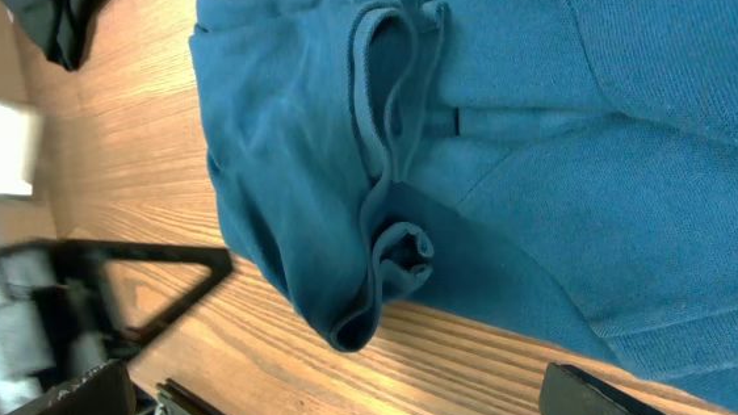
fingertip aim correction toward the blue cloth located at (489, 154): 6.7 cm to the right, then 1.8 cm up
